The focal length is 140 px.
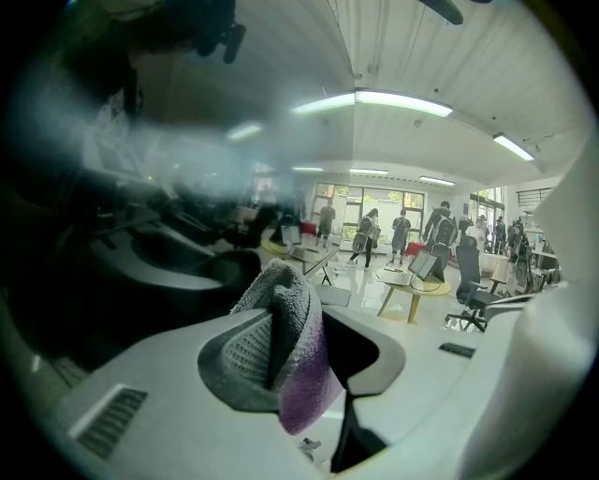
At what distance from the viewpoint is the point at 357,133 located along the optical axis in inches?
94.84

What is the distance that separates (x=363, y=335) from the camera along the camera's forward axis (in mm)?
63

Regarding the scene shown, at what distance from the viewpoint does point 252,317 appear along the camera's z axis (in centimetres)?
7.9

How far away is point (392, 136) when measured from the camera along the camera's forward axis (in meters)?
2.24

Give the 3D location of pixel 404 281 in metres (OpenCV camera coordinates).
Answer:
(0.743, 0.307, 0.825)

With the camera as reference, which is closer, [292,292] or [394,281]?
[292,292]

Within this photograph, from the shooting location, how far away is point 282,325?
88 mm

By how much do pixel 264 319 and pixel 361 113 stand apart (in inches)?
116.62

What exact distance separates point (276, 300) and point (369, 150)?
4057 millimetres

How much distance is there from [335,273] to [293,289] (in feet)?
10.69

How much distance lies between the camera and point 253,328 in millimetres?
73

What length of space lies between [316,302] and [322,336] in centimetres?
2.4

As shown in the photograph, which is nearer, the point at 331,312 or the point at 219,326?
the point at 219,326

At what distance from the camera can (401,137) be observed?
2.17m

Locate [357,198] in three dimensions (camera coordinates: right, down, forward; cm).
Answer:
(249.1, -163.6, 550.8)

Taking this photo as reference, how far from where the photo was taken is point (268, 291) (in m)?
0.10

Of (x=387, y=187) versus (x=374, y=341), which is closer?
(x=374, y=341)
